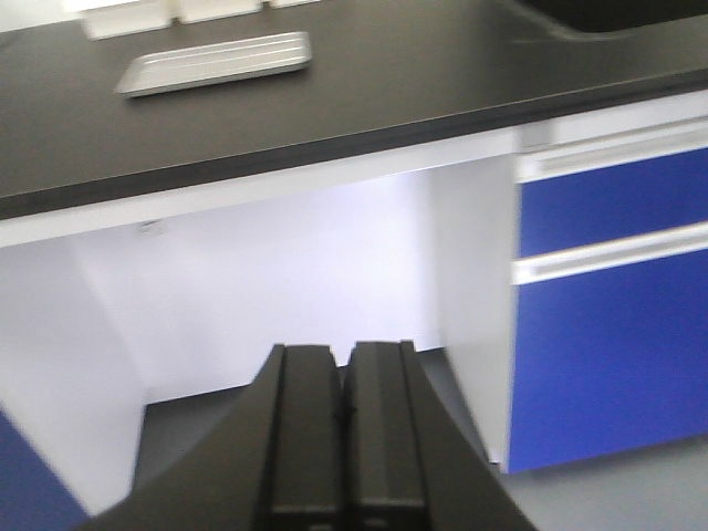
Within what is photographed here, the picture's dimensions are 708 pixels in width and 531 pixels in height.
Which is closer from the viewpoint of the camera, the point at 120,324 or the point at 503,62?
the point at 503,62

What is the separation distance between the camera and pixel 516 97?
0.534 meters

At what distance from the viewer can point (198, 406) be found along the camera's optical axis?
124.2cm

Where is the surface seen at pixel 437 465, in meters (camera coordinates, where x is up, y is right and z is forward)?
(-0.032, 0.014, 0.079)

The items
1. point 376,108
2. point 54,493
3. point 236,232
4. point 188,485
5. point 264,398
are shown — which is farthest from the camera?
point 236,232

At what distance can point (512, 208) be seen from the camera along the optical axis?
2.066ft

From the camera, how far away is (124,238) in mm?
1021

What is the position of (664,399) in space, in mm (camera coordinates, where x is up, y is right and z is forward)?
(-251, 511, 871)

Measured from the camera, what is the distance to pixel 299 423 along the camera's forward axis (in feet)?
0.303

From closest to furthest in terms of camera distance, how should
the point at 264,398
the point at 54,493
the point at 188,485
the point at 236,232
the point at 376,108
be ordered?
the point at 188,485 → the point at 264,398 → the point at 376,108 → the point at 54,493 → the point at 236,232

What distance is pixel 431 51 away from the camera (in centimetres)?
66.0

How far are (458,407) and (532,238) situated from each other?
1.897 feet

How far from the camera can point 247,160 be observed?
51.5 centimetres

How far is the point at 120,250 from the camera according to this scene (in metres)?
1.035

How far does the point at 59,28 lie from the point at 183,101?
1.937 ft

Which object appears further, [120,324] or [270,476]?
[120,324]

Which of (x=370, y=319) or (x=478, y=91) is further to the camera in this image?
(x=370, y=319)

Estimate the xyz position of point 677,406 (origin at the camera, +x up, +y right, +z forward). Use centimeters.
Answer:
(-26.6, 54.3, 88.8)

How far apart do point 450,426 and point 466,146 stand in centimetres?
49.3

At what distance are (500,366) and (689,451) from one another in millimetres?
452

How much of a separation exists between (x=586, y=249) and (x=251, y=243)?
0.619 meters

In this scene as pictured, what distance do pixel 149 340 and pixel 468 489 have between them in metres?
1.197

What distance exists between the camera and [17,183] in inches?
20.60
